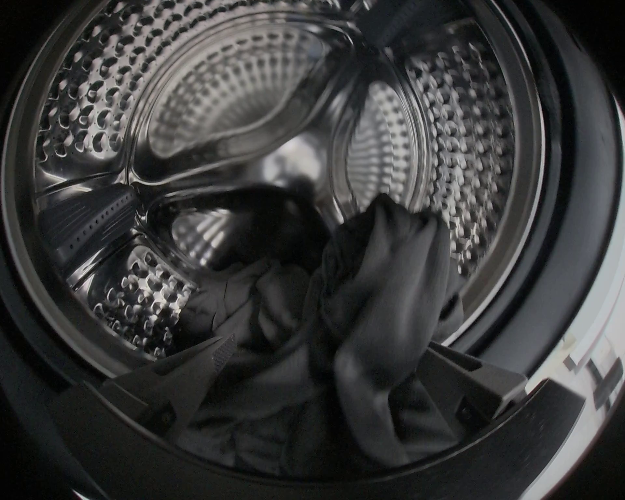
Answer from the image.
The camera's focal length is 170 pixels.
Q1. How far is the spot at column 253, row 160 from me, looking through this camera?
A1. around 7.6 in

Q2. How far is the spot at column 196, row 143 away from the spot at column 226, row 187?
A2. around 2.9 in

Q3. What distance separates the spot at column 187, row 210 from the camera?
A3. around 8.4 in

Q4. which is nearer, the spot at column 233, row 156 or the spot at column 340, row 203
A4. the spot at column 233, row 156

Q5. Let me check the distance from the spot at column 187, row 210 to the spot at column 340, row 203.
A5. around 9.1 in

